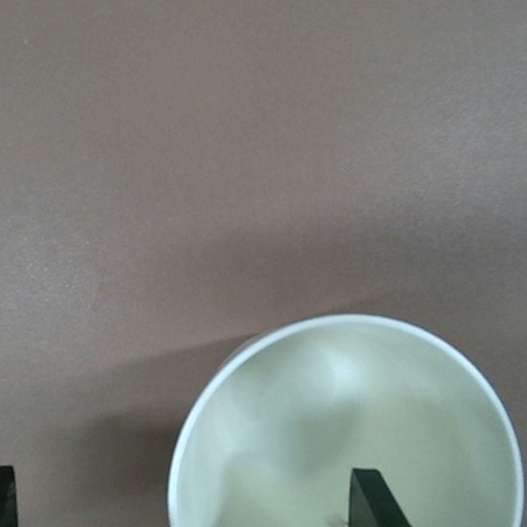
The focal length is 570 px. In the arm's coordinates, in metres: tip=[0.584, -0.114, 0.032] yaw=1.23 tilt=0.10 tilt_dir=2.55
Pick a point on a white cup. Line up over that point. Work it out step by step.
White cup: pixel (328, 395)
Spot straight below the gripper: (182, 500)
Offset right in the image ≈ 0.051 m
Offset up in the image ≈ 0.023 m
Image right, in the arm's axes = (cos(yaw), sin(yaw)) = (cos(1.23), sin(1.23)) = (0.334, 0.942)
Image up, in the arm's axes = (-sin(yaw), cos(yaw)) = (-0.942, 0.334)
Move = offset right · image right + offset up · image up = 0.051 · (0.334, 0.942) + 0.023 · (-0.942, 0.334) = (-0.005, 0.056) m
Goal = tip + move = (0.584, -0.114) + (-0.005, 0.056) = (0.579, -0.058) m
Length of the move = √((-0.005)² + 0.056²) = 0.056 m
Lined up already (within 0.02 m)? 0.056 ≥ 0.02, so no
